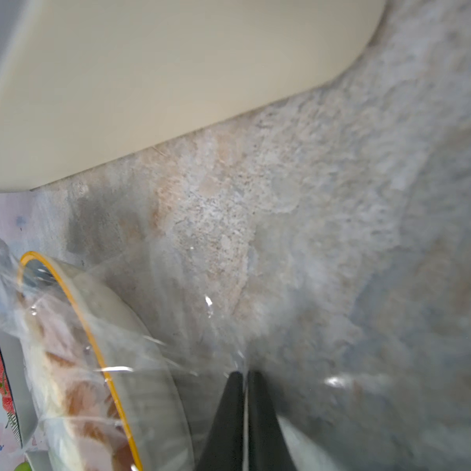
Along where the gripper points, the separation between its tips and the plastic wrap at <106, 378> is 0.7 centimeters.
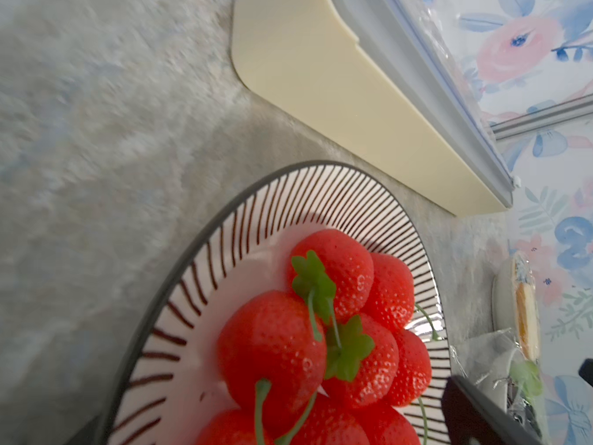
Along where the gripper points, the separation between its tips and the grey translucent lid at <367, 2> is 8.3 centimeters.
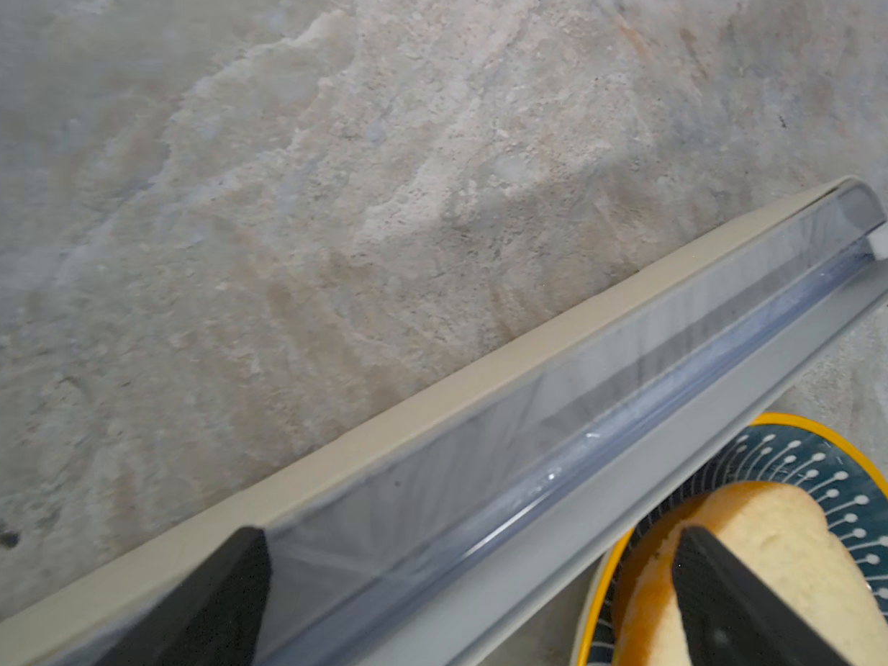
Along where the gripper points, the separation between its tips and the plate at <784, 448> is 8.9 centimeters.
